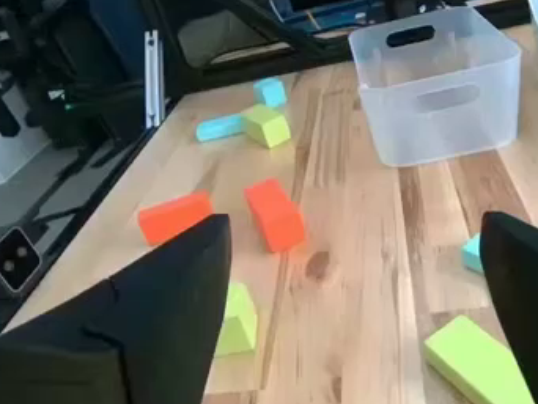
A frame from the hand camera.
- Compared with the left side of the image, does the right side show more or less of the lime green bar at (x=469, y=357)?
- more
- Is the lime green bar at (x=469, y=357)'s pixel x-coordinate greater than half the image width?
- yes
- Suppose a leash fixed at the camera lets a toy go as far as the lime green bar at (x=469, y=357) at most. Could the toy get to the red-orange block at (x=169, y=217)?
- no
